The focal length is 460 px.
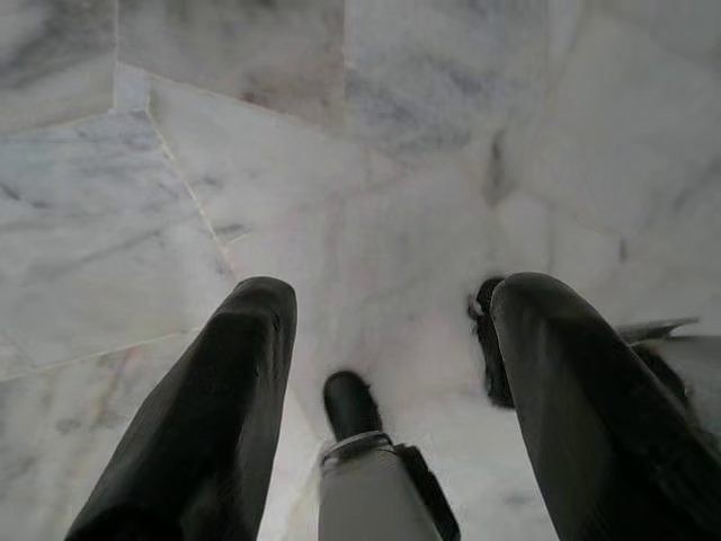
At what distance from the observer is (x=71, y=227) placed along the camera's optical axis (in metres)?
0.621

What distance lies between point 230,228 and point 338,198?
0.155 m

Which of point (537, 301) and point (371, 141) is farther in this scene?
point (371, 141)

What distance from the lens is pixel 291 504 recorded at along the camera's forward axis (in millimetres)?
633

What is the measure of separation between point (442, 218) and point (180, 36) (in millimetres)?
439

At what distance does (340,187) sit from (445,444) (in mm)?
394

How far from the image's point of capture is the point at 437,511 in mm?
263

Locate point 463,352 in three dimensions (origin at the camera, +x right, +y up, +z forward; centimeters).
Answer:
(14.3, -12.0, 66.1)

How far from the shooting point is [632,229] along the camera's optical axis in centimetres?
69.0

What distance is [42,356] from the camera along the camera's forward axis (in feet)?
2.034

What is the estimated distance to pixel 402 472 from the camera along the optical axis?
287 mm

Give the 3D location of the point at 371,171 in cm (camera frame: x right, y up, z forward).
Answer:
(1.0, 13.7, 65.1)

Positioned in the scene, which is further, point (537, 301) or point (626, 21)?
point (626, 21)

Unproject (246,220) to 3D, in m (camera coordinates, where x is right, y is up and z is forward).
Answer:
(-0.164, 0.068, 0.638)

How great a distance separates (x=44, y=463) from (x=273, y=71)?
2.027 ft

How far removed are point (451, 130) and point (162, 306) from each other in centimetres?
47.5

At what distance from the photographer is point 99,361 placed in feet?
2.057

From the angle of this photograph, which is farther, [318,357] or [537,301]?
[318,357]

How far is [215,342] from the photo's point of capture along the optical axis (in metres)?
0.069

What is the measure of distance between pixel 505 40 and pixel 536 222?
27.1 cm

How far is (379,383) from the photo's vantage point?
0.649m
